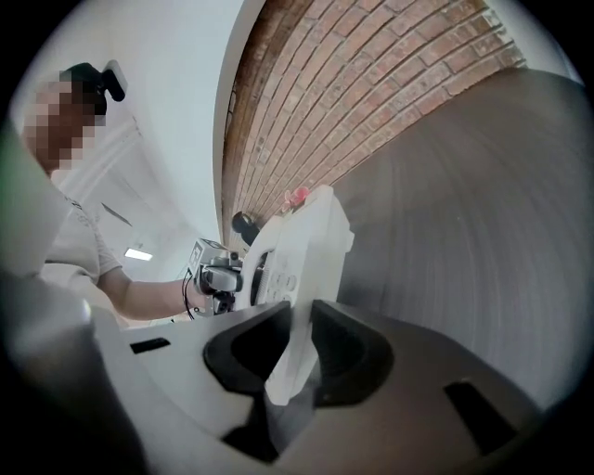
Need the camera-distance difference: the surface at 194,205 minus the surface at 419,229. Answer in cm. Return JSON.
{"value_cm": 156.6}
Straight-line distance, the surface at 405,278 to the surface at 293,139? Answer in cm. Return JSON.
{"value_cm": 68.5}
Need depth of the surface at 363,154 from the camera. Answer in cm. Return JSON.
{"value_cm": 50.3}
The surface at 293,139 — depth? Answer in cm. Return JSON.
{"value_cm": 58.8}
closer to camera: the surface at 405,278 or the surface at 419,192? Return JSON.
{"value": "surface at 405,278"}
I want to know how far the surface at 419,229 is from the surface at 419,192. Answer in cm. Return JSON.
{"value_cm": 8.0}
